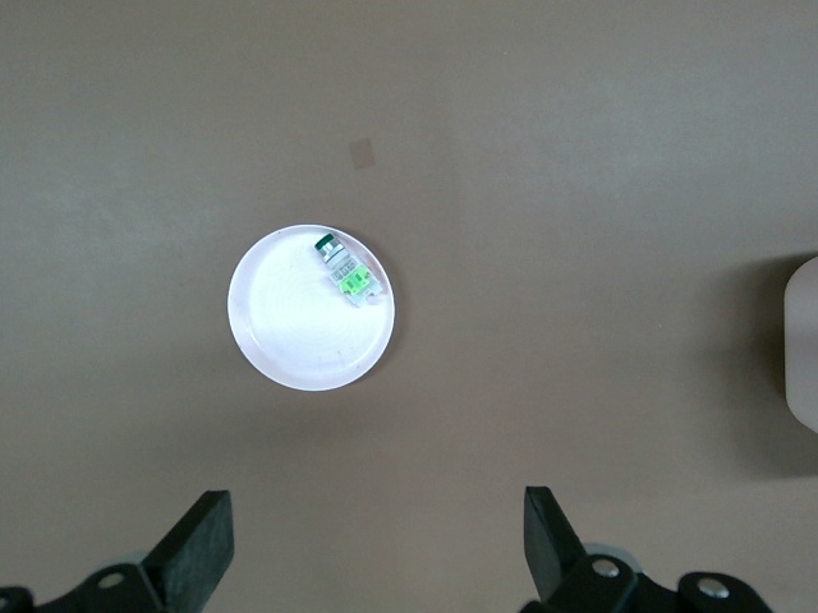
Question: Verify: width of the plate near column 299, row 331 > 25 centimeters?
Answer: No.

